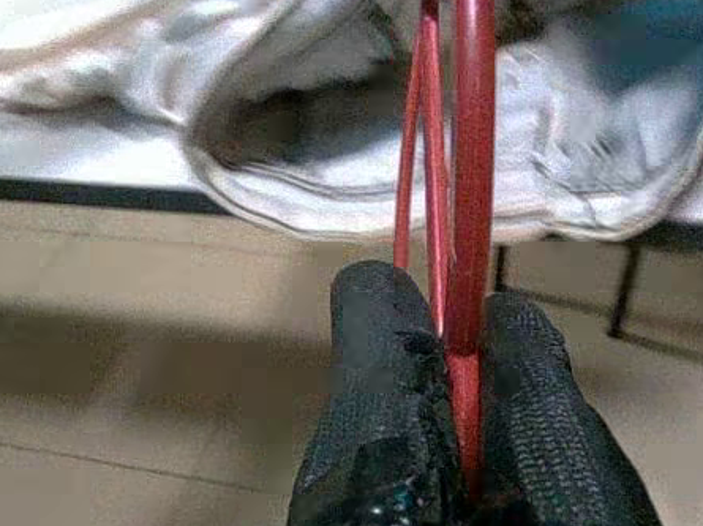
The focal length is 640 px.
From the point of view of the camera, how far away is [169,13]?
0.409 m

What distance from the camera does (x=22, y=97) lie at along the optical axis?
387 millimetres

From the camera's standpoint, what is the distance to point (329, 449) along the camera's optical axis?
0.199 ft

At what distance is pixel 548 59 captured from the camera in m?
0.358

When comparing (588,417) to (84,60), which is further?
(84,60)

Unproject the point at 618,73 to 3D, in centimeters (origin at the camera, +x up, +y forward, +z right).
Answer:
(10.2, 33.5, 14.3)

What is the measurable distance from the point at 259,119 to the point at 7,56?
20.0 centimetres

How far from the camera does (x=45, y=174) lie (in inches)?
13.53

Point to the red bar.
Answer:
(469, 123)

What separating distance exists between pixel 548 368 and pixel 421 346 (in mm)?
14

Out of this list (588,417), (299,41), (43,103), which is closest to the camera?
(588,417)

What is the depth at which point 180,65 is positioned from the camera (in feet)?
1.192

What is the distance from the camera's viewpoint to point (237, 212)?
288 millimetres

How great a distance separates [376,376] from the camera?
65 millimetres

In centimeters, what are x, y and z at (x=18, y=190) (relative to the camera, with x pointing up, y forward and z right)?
(3.9, 35.1, -17.8)

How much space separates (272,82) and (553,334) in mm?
249

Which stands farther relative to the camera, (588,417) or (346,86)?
(346,86)

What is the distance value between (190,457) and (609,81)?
0.879m
